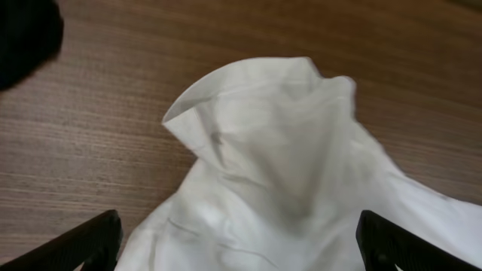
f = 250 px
- finger alignment to the dark cloth at 31,19: 134 millimetres to the left; 71 millimetres up
